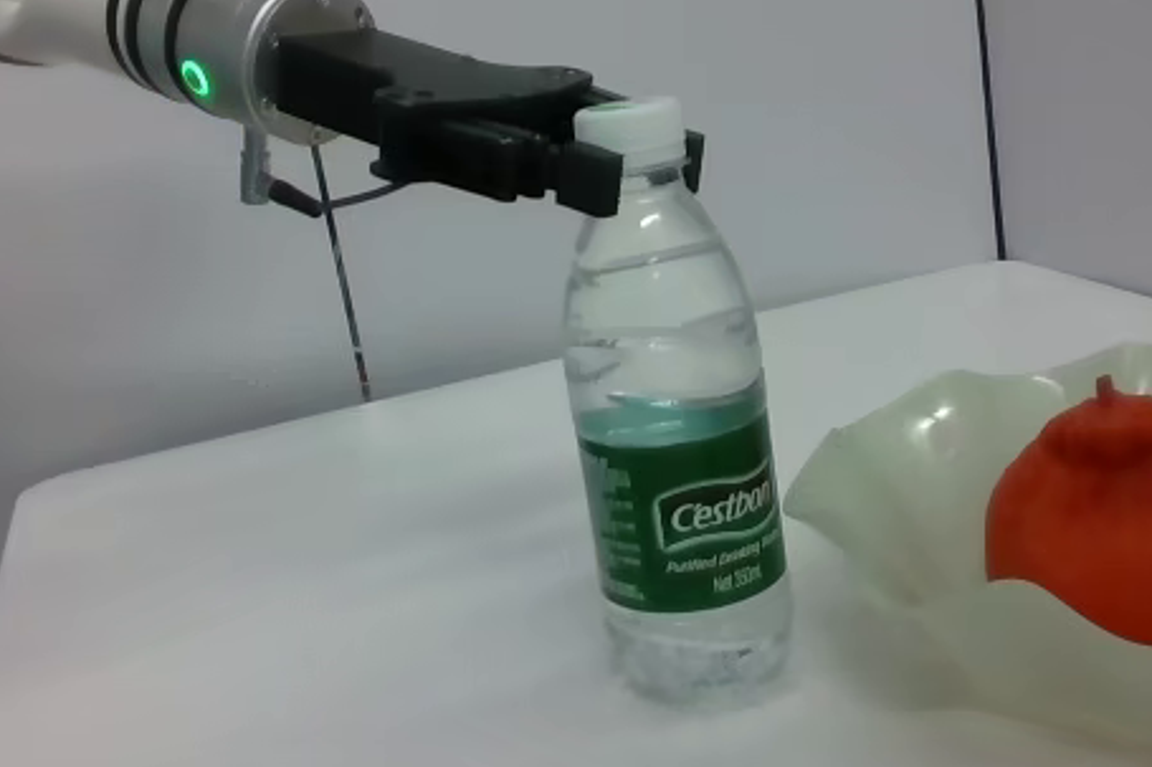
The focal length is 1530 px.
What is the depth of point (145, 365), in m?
0.846
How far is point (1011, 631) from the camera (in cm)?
40.1
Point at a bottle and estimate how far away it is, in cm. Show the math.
Pixel: (664, 360)
Edge pixels: (631, 103), (705, 701)
Apparent size = √((705 - 631)² + (701 - 103)²) = 603 px
True size ≈ 18.8 cm
Depth = focal length × true size / apparent size = 1530 × 18.8 / 603 = 47.7 cm
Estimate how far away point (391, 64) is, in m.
0.480
